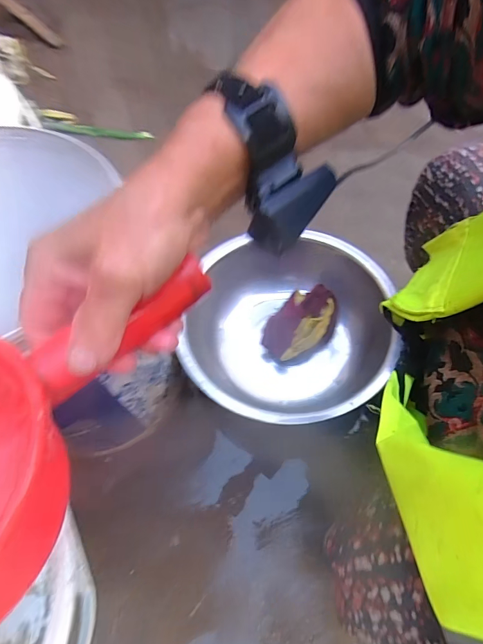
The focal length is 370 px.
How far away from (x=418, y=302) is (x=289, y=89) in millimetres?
162

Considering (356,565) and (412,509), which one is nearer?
(412,509)

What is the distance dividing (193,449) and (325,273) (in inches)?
17.00

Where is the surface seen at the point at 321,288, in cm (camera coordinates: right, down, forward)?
(17.2, -6.5, 76.6)

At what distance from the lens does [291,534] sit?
0.554 m

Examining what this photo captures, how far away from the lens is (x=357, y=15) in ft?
0.719

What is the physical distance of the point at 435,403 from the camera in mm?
241

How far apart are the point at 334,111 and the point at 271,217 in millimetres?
84

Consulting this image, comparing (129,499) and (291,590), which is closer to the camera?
(291,590)

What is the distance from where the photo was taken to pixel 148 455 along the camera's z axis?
66.9cm

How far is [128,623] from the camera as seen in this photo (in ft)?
1.697

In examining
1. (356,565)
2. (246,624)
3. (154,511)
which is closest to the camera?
(356,565)

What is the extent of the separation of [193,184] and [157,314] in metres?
0.076

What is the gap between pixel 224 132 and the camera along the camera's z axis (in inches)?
8.40

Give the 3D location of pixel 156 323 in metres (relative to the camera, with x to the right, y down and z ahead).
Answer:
(-0.048, 0.003, 0.233)

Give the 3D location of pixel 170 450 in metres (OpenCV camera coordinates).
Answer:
(-0.123, 0.236, 0.682)

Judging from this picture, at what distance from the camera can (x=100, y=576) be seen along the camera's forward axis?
21.56 inches

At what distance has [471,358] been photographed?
23.8 cm

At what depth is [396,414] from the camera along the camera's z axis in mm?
225

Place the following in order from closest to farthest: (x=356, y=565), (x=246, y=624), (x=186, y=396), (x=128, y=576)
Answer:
(x=356, y=565) → (x=246, y=624) → (x=128, y=576) → (x=186, y=396)

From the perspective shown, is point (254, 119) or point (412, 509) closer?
point (412, 509)

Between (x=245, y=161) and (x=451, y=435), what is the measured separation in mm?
211

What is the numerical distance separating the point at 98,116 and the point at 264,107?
1.406 m
